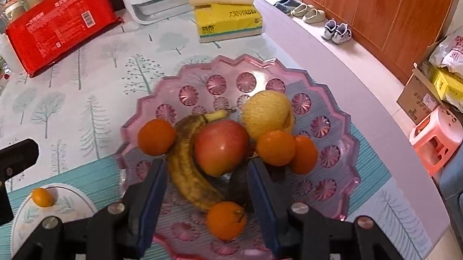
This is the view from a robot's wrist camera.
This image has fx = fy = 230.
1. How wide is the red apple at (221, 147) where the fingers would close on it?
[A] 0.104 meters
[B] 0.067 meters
[B]
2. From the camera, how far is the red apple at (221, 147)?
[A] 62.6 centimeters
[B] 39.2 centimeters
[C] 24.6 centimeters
[C]
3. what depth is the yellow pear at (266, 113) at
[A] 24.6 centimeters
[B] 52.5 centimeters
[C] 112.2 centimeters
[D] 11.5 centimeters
[A]
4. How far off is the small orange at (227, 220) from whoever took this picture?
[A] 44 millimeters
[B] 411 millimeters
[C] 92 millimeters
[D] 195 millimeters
[D]
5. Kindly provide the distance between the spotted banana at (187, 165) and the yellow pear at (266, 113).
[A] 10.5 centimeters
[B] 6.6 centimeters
[A]
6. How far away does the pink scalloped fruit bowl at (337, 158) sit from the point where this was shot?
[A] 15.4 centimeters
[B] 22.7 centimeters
[B]
